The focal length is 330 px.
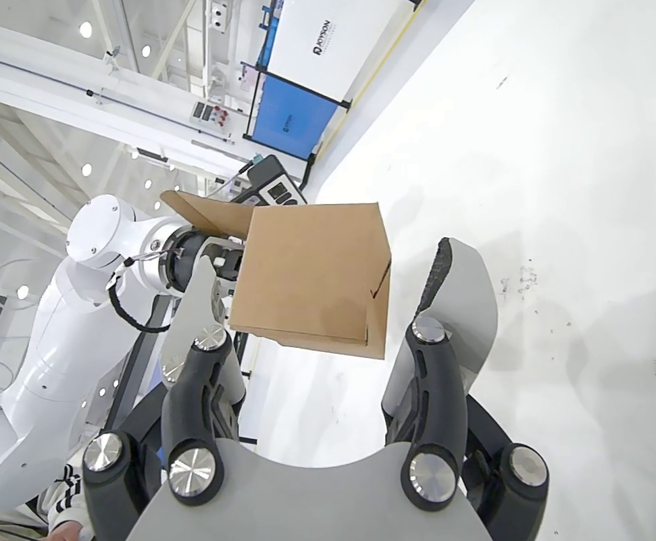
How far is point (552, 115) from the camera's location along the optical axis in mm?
186

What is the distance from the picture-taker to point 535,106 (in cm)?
20.2

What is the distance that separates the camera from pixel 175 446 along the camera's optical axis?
0.063m

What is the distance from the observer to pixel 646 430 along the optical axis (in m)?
0.110

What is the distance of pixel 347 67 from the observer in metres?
2.602

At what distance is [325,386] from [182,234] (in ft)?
0.845

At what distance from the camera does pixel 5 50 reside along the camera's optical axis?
93.45 inches

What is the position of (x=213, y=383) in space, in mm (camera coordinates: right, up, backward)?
(-29, -28, -79)

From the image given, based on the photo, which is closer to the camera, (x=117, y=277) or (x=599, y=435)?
(x=599, y=435)

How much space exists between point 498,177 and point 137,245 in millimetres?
309

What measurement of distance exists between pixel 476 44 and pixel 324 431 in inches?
17.36

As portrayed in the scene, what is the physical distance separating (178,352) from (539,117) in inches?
9.42

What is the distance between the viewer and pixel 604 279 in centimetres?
13.9

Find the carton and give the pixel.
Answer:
[315, 273]

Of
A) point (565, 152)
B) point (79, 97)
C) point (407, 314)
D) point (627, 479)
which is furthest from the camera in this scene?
point (79, 97)

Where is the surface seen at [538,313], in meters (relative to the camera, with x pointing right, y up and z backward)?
(0.108, -0.023, -0.167)

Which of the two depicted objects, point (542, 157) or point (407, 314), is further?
point (407, 314)

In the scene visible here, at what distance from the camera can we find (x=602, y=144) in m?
0.152
